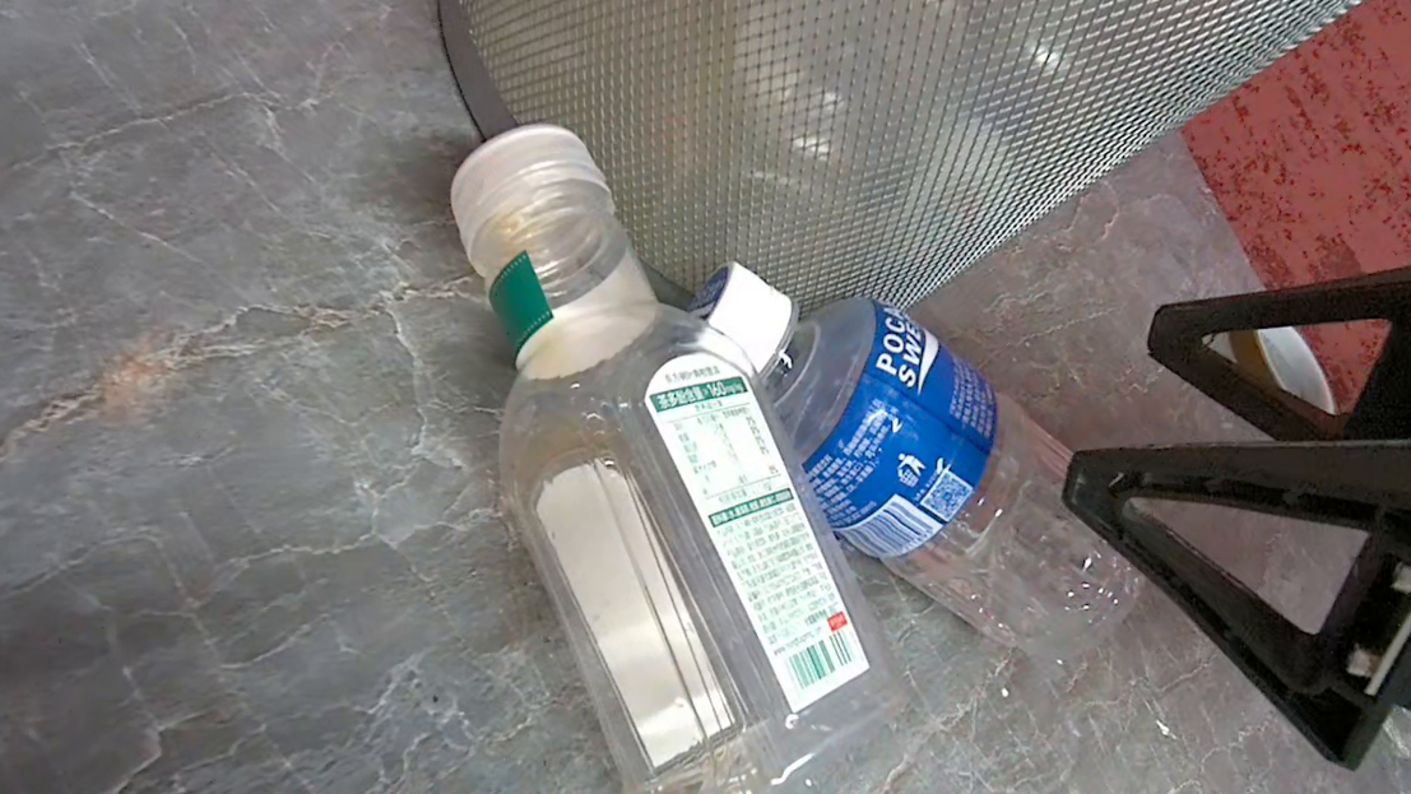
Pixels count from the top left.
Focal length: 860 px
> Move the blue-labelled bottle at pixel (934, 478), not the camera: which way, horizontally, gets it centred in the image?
Left.
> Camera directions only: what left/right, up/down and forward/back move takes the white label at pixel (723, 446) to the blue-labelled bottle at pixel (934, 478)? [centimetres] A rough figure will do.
Right by 6 cm, then down by 1 cm, then forward by 5 cm.
